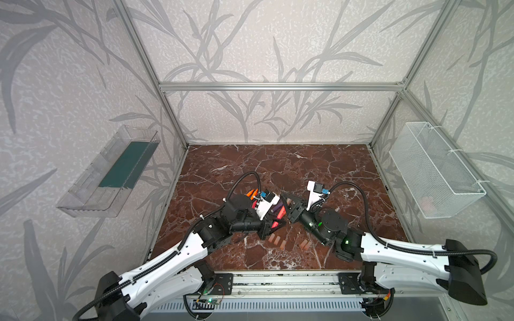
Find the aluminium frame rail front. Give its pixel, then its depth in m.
(246, 284), 0.766 m
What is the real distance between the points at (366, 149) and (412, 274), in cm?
81.0
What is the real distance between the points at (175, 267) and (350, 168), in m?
0.96
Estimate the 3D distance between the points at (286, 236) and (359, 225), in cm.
34.5
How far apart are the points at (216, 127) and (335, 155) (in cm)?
73.6
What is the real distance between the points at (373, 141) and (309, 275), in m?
0.90
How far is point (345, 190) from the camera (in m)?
1.02
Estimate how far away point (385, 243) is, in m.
0.50
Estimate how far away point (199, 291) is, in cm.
64.8
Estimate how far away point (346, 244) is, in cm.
54.9
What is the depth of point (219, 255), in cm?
82.1
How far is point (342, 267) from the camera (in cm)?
79.4
